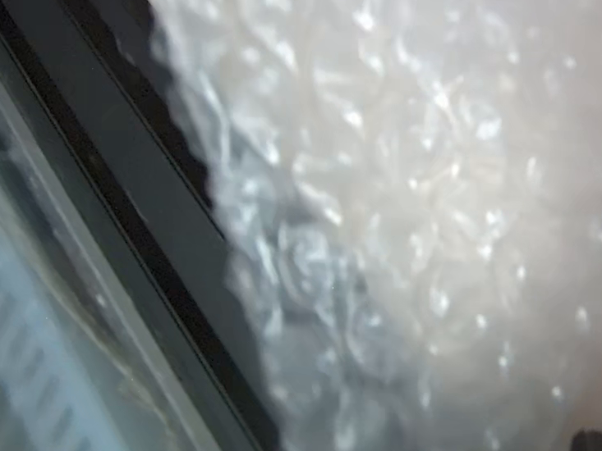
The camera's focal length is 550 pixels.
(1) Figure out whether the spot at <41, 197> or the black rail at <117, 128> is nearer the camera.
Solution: the black rail at <117, 128>
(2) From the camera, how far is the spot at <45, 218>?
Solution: about 22.6 cm
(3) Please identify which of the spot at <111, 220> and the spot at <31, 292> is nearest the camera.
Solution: the spot at <111, 220>
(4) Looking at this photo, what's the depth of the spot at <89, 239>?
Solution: about 20.9 cm
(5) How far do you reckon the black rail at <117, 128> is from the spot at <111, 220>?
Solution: about 2.7 cm
